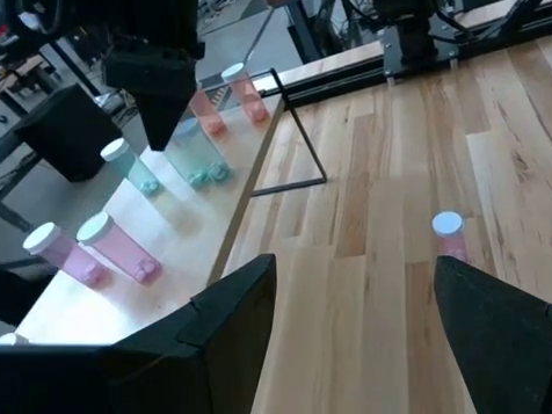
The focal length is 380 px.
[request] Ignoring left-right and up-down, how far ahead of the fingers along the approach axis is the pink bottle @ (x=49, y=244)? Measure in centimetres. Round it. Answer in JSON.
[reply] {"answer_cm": 17}
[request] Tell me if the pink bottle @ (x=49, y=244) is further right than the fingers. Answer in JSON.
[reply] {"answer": false}
